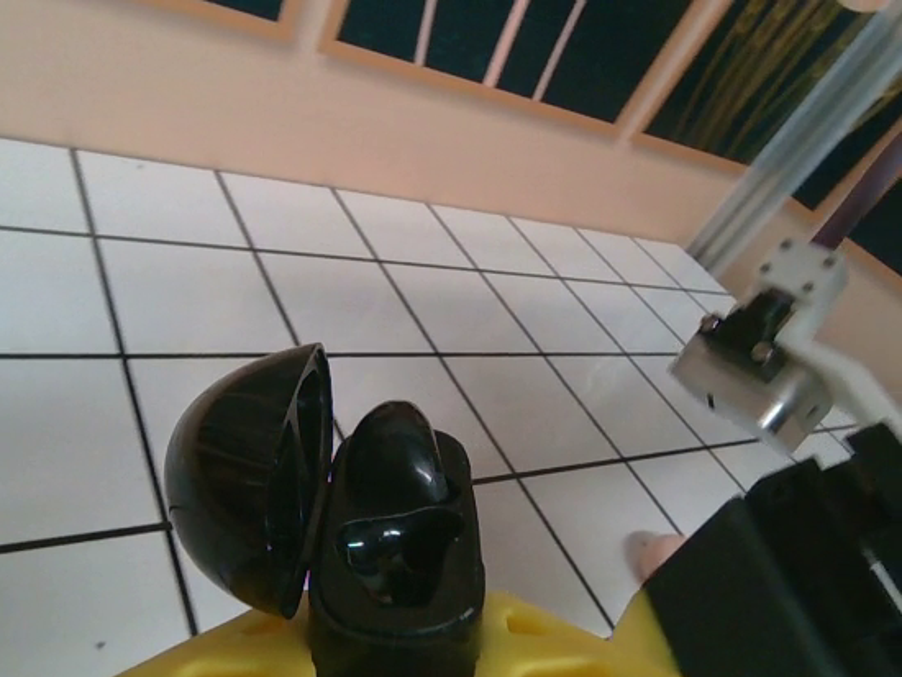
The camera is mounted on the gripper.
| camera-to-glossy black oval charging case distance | 0.080 metres. |
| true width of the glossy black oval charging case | 0.046 metres. |
